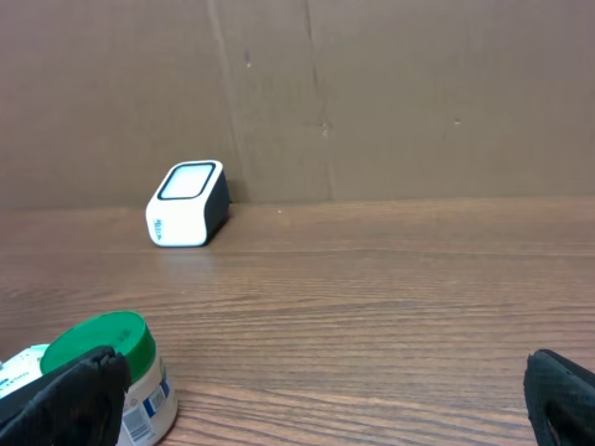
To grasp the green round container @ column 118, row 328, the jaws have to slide left.
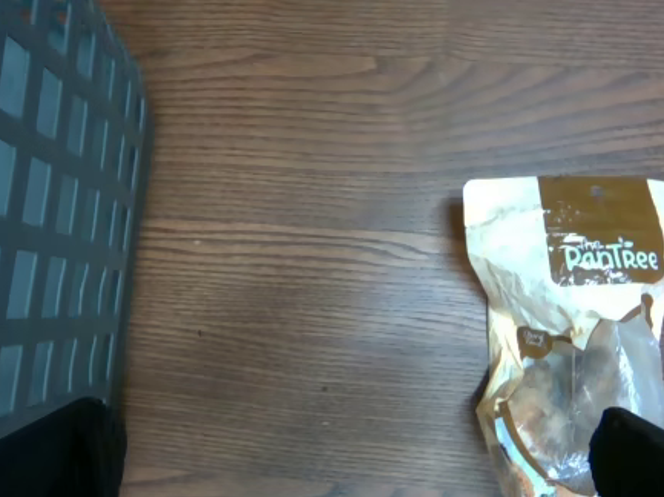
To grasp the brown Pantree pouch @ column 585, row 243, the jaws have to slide right.
